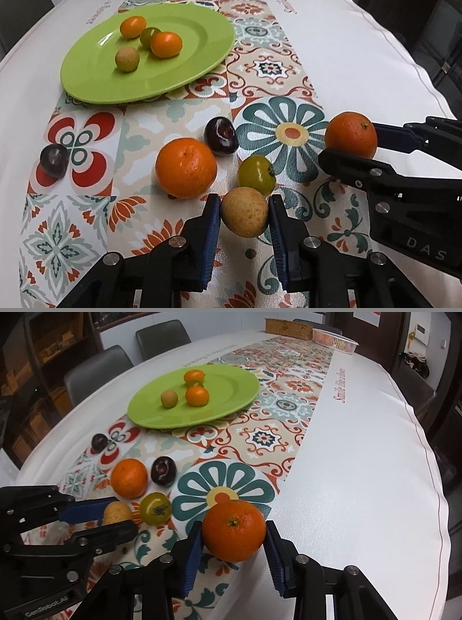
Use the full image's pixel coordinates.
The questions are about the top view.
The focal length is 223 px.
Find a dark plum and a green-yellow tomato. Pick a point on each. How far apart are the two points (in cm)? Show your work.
Dark plum: at (220, 137), depth ≈ 15.5 cm
Green-yellow tomato: at (255, 172), depth ≈ 14.1 cm
Gap across the image ≈ 3.3 cm
Depth gap = 15.5 − 14.1 = 1.4 cm
Total distance = √(gap across the image² + depth gap²) = √(3.3² + 1.4²) = 3.6 cm
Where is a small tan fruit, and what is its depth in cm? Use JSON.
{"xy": [245, 211], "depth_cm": 10.6}
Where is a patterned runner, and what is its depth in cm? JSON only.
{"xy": [275, 68], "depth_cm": 24.0}
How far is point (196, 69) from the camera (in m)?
0.196
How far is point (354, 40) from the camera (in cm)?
32.6
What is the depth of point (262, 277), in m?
0.124
